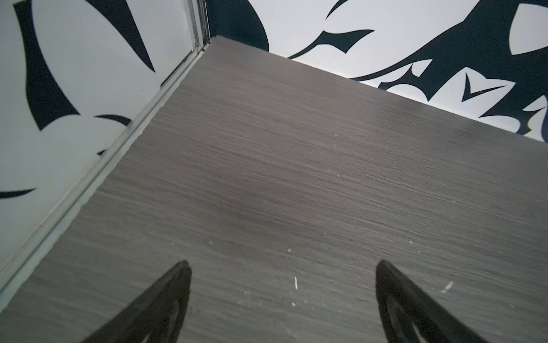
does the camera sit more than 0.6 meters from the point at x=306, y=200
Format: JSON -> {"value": false}
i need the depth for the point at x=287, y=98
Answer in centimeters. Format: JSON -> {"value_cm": 35.6}
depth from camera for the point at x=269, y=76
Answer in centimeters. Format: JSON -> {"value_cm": 37.6}
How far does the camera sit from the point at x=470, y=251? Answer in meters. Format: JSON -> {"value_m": 0.260}
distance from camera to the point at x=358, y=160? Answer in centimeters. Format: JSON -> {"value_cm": 30.8}
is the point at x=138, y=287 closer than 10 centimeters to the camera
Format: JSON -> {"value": false}
